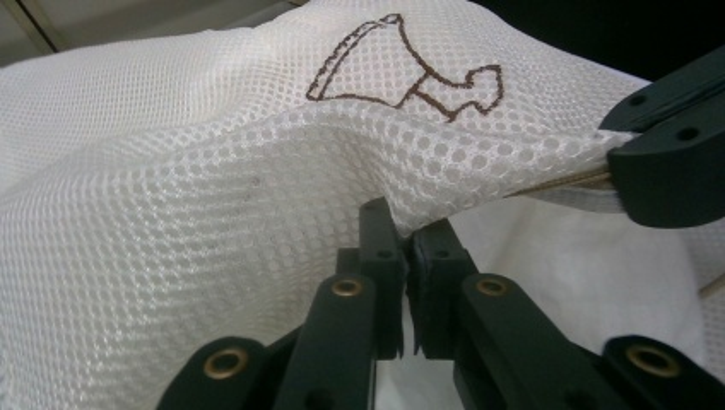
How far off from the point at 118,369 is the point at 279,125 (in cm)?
8.2

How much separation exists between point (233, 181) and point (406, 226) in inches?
1.95

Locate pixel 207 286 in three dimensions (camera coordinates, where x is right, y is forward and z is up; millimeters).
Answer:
(-46, 109, -24)

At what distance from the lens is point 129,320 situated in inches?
4.12

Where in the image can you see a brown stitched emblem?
[402,70]

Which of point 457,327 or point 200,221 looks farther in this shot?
point 200,221

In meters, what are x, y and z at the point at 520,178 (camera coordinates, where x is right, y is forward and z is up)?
(0.036, 0.085, 0.006)

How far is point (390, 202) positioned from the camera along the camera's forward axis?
97mm

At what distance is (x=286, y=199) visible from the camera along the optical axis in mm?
107

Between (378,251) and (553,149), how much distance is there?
0.046m

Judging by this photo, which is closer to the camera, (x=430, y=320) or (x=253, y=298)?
(x=430, y=320)

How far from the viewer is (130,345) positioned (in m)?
0.104

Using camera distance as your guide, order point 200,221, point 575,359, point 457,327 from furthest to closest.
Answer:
point 200,221 > point 457,327 > point 575,359

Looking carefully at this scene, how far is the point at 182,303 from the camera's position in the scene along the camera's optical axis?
108 mm

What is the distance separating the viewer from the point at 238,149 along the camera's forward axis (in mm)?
105

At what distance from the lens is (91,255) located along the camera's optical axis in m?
0.107

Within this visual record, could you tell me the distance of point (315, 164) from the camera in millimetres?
103
